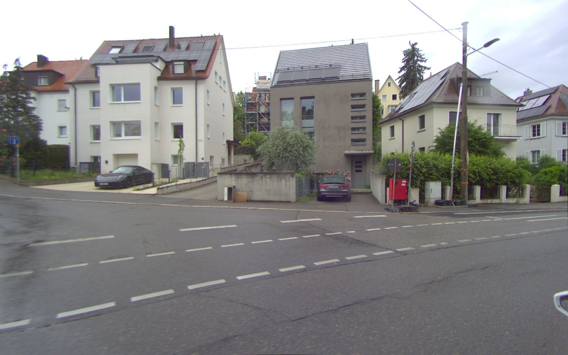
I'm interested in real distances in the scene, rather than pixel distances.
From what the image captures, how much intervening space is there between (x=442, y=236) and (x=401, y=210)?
494cm

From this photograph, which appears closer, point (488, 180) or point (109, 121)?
point (488, 180)

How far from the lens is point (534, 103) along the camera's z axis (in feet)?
120

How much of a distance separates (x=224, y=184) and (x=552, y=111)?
3871 centimetres

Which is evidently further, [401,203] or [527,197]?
[527,197]

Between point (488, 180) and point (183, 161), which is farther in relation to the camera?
point (183, 161)

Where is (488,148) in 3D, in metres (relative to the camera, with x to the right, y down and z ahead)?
(14.65, -2.19, 21.06)

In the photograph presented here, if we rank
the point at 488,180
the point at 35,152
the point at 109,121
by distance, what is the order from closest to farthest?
1. the point at 488,180
2. the point at 35,152
3. the point at 109,121

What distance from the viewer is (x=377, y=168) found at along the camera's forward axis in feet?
50.2

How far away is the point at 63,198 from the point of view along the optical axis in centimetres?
1274

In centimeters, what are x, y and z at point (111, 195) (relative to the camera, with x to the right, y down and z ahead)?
(-863, 73, 1438)

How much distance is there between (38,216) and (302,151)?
13.6 m

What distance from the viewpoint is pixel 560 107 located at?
110 ft

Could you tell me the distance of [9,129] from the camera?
58.0 ft

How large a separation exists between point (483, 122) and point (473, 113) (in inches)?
52.3

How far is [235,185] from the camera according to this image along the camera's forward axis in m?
15.4

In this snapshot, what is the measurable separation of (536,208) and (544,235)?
26.4 feet

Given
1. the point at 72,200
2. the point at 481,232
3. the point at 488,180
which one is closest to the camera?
the point at 481,232

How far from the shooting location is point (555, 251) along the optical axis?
5960 mm

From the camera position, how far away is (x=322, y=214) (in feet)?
33.3

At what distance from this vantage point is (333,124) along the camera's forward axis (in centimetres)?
2217

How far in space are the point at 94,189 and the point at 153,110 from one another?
11121 mm

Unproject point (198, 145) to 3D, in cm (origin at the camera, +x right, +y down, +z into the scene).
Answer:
(-776, -293, 2572)
